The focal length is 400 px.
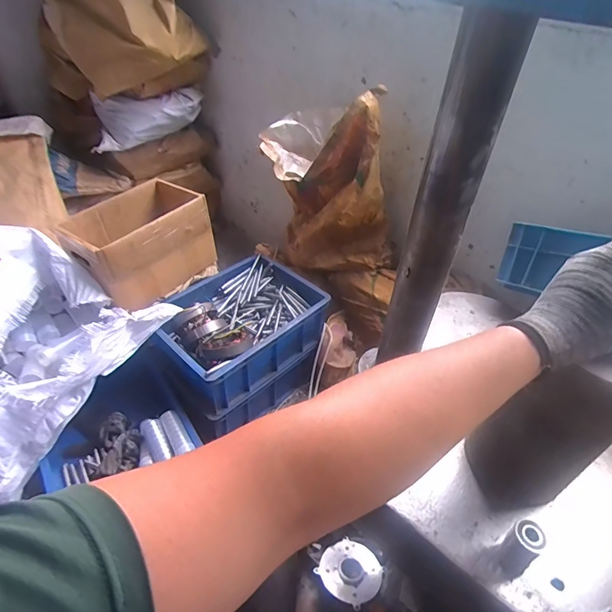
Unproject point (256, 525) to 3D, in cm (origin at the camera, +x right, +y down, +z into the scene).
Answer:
(-2.8, 12.4, 22.7)

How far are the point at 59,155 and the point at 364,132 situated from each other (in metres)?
1.277

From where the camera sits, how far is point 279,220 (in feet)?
5.407

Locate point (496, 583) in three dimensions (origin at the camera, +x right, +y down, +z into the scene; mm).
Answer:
(221, 322, 470)

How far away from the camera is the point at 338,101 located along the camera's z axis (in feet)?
3.930

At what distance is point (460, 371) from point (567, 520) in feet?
1.265

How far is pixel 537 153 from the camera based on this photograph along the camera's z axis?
2.997 feet

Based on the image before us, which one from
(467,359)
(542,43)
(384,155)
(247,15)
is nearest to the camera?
(467,359)

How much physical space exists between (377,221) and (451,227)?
2.359 feet

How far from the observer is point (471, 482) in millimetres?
550

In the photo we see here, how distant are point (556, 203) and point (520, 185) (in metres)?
0.090

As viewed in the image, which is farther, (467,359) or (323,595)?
(323,595)

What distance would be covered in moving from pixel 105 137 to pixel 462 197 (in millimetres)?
1474

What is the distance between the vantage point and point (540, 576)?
478mm

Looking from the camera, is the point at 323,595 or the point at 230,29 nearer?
the point at 323,595

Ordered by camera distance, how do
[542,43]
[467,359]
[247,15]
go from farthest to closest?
[247,15], [542,43], [467,359]

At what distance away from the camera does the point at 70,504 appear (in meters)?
0.210

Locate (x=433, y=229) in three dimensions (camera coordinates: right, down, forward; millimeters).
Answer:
(150, -90, 474)

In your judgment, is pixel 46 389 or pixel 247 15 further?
pixel 247 15

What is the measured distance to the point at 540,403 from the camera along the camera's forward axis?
0.442 meters

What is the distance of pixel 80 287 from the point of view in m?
0.914

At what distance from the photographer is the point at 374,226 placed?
117.7 centimetres

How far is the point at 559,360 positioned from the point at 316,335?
805mm
